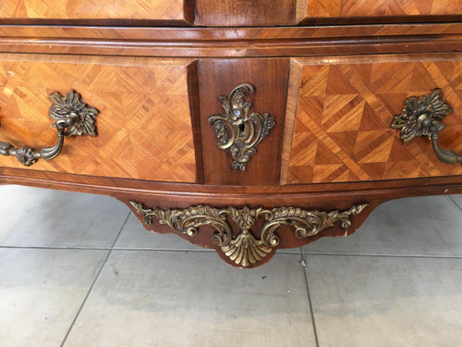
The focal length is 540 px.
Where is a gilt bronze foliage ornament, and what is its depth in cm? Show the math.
Location: (245, 223)
Edges: (145, 223), (348, 227)
Size in pixels = sqrt((348 - 145)**2 + (227 - 223)**2) = 203 px
Actual size ~ 24.2 cm
Depth = focal length * actual size / size in pixels = 540 * 24.2 / 203 = 64.4 cm
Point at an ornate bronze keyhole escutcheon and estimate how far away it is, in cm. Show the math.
Location: (240, 126)
Edges: (239, 84), (242, 169)
Size in pixels = sqrt((242 - 239)**2 + (169 - 84)**2) = 85 px
Actual size ~ 9.1 cm
Depth = focal length * actual size / size in pixels = 540 * 9.1 / 85 = 57.8 cm
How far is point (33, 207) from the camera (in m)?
0.934
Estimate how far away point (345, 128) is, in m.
0.576
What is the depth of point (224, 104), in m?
0.559
